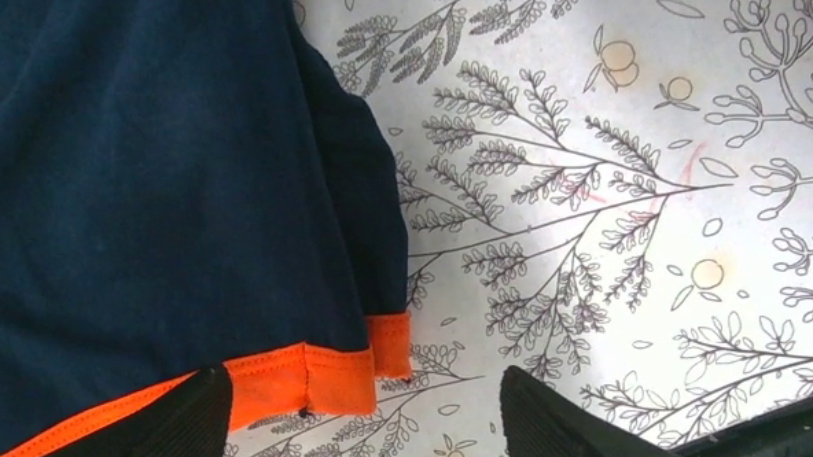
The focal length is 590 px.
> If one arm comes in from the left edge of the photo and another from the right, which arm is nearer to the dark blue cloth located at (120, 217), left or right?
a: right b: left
b: left
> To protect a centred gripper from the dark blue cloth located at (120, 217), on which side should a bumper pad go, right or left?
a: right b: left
b: left
